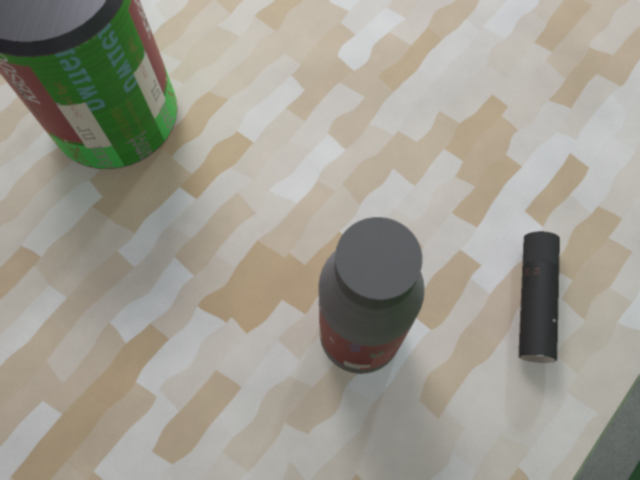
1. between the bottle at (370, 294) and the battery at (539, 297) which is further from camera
battery
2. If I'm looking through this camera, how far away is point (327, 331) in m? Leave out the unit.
0.272
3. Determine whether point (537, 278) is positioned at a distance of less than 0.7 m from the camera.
yes
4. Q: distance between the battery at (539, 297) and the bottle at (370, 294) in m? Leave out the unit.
0.138
